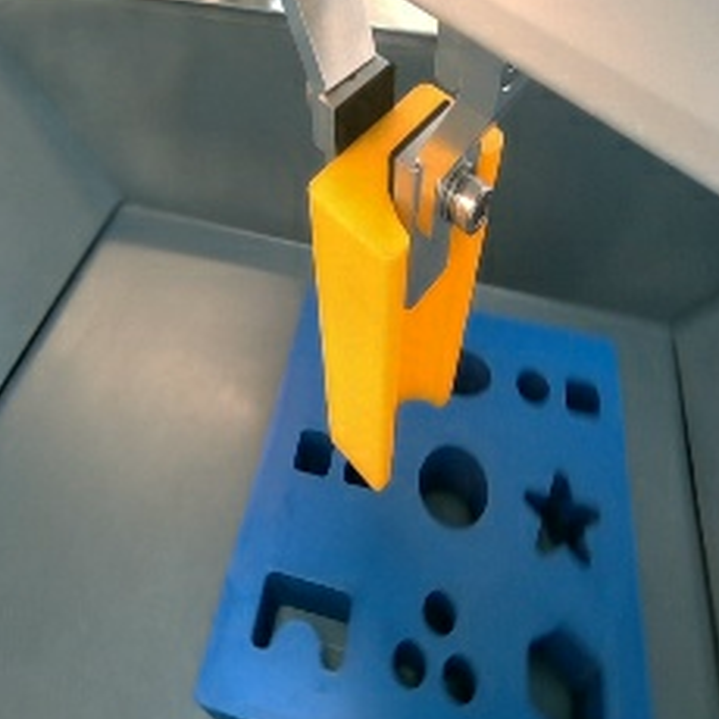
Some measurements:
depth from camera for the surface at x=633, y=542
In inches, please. 11.2 inches.
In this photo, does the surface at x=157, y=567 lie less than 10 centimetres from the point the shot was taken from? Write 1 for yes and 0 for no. 0
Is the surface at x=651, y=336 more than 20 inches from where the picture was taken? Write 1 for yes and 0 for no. 0
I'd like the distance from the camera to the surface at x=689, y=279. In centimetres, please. 39.1 centimetres.
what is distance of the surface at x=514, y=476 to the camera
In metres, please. 0.305 metres.
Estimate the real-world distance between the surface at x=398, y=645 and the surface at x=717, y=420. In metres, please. 0.263 metres.
